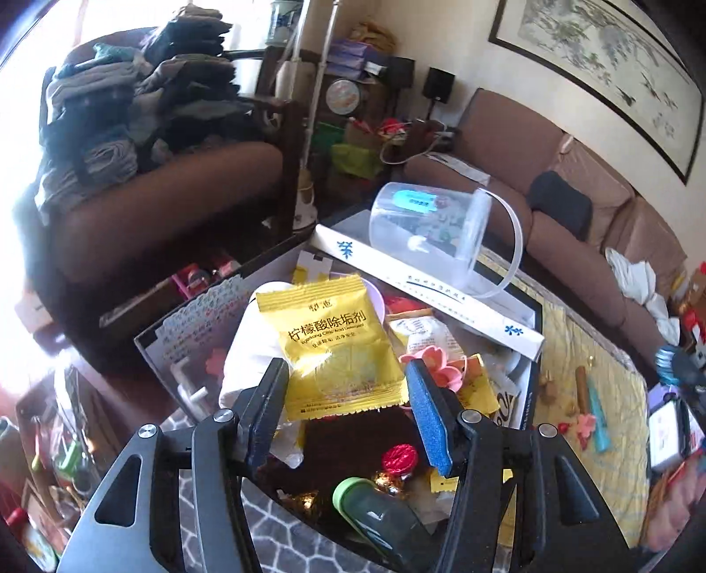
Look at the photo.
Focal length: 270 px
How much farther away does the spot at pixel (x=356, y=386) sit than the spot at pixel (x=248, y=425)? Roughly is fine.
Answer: 0.04 m.
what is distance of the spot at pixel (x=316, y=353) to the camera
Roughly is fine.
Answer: 0.12 m.
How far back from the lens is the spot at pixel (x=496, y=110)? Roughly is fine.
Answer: 1.16 m.
